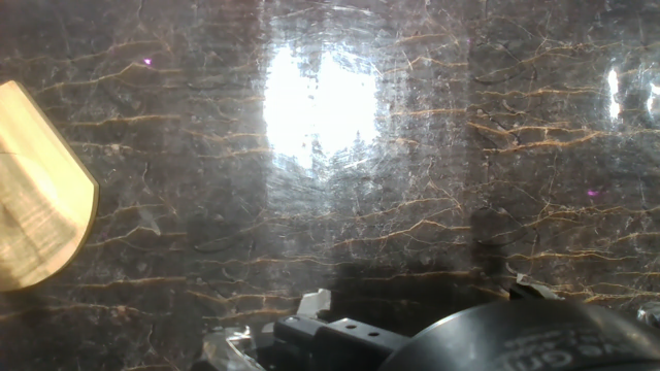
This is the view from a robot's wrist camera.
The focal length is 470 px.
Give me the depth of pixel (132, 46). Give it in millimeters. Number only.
422

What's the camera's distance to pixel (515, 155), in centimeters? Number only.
42.1

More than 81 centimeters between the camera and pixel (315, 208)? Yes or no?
no

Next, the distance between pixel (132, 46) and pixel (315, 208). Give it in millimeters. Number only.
220

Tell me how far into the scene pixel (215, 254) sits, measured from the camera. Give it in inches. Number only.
16.8

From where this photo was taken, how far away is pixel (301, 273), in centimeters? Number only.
42.6

